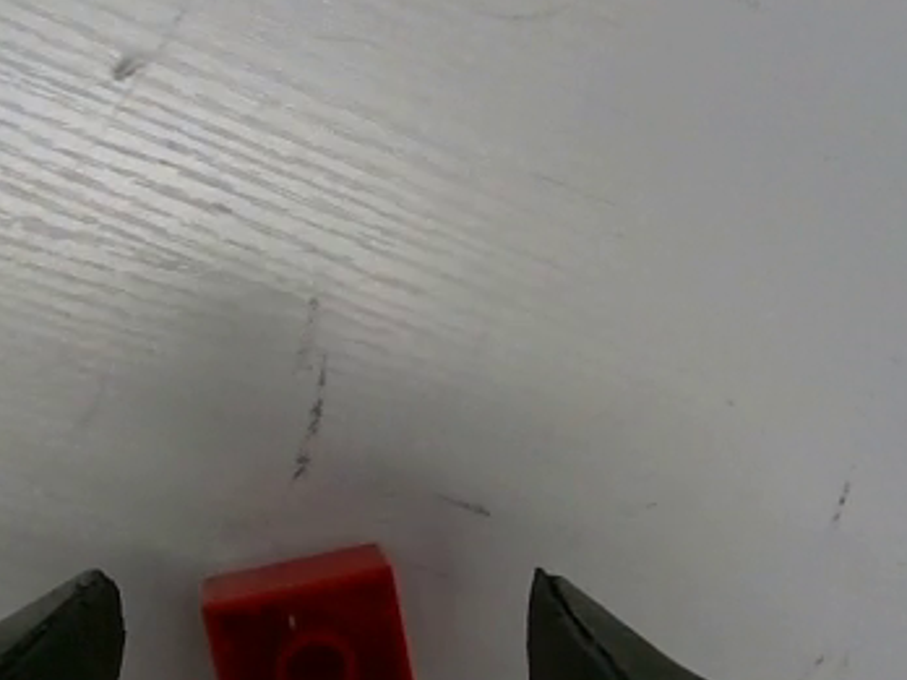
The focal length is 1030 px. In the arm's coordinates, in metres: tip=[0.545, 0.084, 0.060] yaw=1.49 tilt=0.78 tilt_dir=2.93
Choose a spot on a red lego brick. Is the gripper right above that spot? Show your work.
Red lego brick: at (303, 631)
Where the gripper would land: (311, 568)
Error right in the picture ≈ -0.001 m
Error up in the picture ≈ -0.010 m
Picture right, in the arm's axes = (cos(yaw), sin(yaw)) = (cos(1.49), sin(1.49)) = (0.081, 0.997)
Picture up, in the arm's axes = (-sin(yaw), cos(yaw)) = (-0.997, 0.081)
Move = error right × picture right + error up × picture up = -0.001 × (0.081, 0.997) + (-0.010) × (-0.997, 0.081) = (0.010, -0.002) m
Target = tip + move = (0.545, 0.084) + (0.010, -0.002) = (0.555, 0.082) m
Distance to move = √(0.010² + (-0.002)²) = 0.010 m
Lined up (within 0.02 m)? 0.010 < 0.02, so yes
